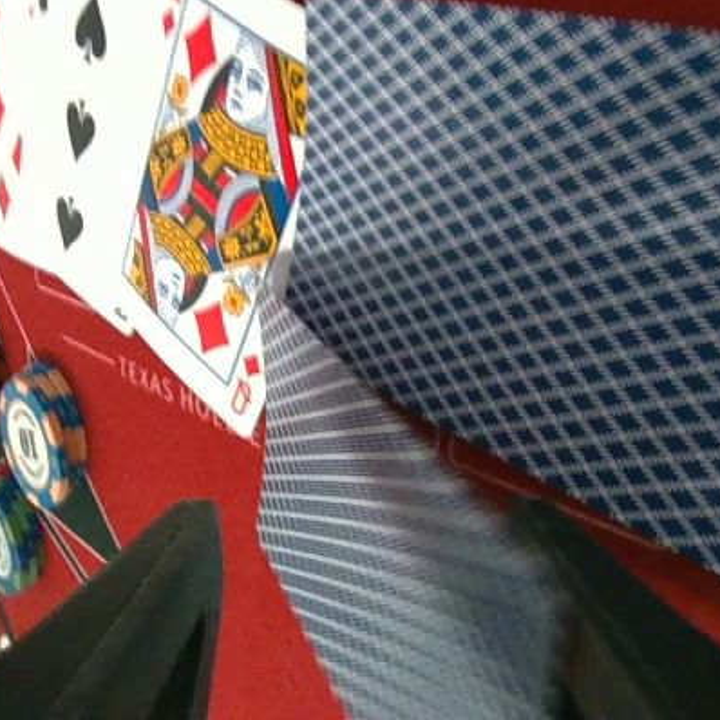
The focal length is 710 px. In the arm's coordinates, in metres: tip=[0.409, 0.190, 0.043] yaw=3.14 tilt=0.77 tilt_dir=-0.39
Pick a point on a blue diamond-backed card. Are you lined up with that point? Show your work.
Blue diamond-backed card: at (608, 245)
Where the gripper would land if it went straight down: (398, 519)
Gap right in the image ≈ 0.022 m
Gap up in the image ≈ 0.040 m
Image right, in the arm's axes = (cos(yaw), sin(yaw)) = (cos(3.14), sin(3.14)) = (-1.000, 0.002)
Image up, in the arm's axes = (-sin(yaw), cos(yaw)) = (-0.002, -1.000)
Move = gap right × image right + gap up × image up = 0.022 × (-1.000, 0.002) + 0.040 × (-0.002, -1.000) = (-0.022, -0.040) m
Target = tip + move = (0.409, 0.190) + (-0.022, -0.040) = (0.387, 0.150) m
Length of the move = √((-0.022)² + (-0.040)²) = 0.046 m
Lined up (within 0.02 m)? 0.046 ≥ 0.02, so no
